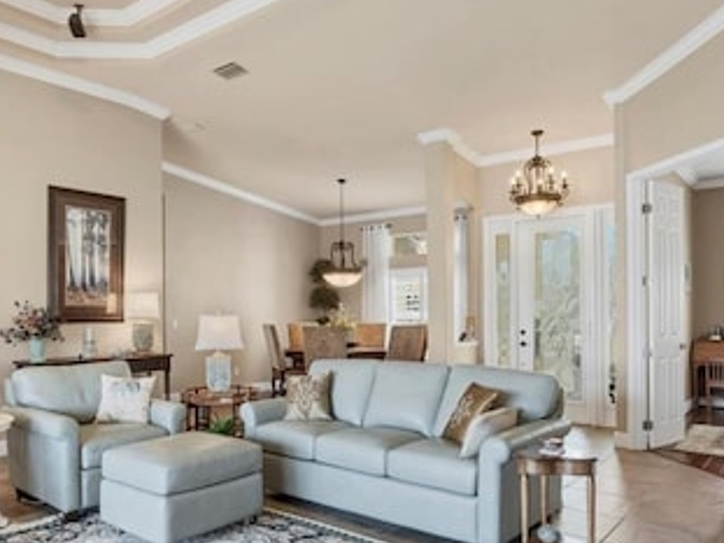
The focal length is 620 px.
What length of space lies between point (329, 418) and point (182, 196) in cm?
539

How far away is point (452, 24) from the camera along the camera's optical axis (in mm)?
4687

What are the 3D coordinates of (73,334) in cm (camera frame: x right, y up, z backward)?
(-268, -59, -552)

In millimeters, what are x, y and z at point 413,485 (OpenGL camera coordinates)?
(268, -1179, -3379)

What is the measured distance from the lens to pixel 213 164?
8417 millimetres

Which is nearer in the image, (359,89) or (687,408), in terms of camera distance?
(359,89)

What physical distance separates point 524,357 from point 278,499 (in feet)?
14.7

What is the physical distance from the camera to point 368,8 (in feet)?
14.6

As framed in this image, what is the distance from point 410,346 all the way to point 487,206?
2020mm

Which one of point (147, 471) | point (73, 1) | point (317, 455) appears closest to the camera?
point (147, 471)

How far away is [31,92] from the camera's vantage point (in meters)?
5.34

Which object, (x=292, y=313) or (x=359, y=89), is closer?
(x=359, y=89)

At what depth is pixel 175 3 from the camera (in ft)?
15.0

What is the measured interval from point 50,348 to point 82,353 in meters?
0.30

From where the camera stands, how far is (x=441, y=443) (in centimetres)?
364

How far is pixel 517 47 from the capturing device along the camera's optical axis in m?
5.09

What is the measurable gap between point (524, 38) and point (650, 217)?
2143 millimetres

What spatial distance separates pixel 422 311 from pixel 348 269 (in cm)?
144

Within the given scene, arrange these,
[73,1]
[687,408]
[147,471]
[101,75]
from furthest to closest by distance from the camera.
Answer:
1. [687,408]
2. [101,75]
3. [73,1]
4. [147,471]

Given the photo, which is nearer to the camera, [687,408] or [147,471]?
[147,471]

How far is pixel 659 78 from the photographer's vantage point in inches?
223

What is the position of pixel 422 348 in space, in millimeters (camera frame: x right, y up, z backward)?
(700, -951, -7599)

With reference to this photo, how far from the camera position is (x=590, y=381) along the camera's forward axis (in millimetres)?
7340
